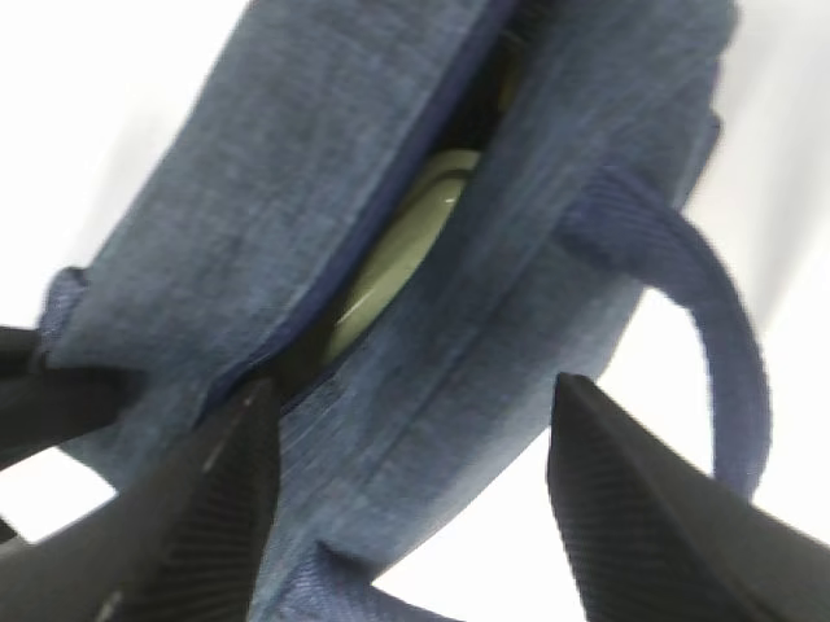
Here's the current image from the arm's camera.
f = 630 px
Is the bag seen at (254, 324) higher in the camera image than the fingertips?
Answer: yes
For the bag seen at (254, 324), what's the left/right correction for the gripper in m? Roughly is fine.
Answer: 0.04 m left
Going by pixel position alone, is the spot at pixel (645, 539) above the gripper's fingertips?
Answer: no
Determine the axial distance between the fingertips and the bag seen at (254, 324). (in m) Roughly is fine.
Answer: approximately 0.05 m
